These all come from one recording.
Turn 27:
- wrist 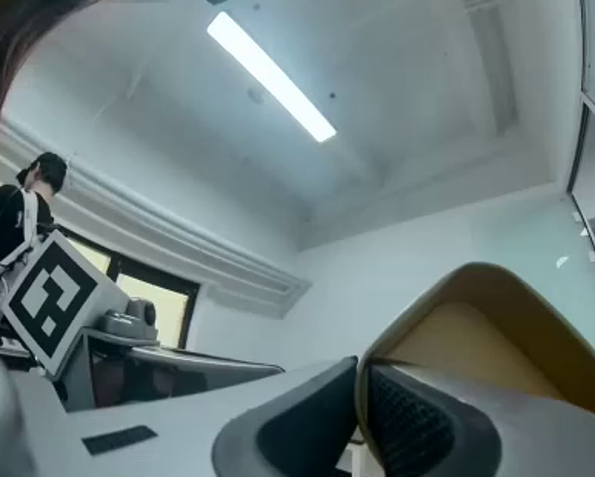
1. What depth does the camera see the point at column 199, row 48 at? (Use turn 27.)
about 2.04 m
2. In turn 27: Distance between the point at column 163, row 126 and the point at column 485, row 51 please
about 3.65 m
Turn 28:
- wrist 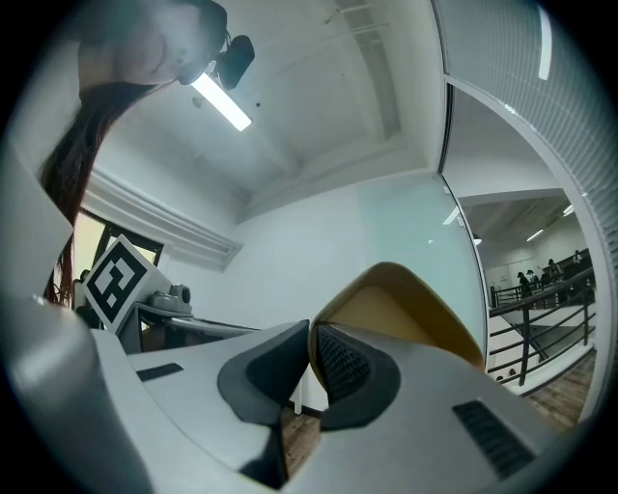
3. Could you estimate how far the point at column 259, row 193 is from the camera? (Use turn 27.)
about 3.38 m
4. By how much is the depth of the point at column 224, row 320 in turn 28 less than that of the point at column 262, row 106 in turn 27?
0.54 m
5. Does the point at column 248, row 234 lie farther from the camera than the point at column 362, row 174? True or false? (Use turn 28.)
true
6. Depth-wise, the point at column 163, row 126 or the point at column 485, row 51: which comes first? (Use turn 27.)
the point at column 485, row 51
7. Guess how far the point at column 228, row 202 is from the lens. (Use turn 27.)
about 3.03 m
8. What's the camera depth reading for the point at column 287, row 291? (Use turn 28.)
about 1.69 m
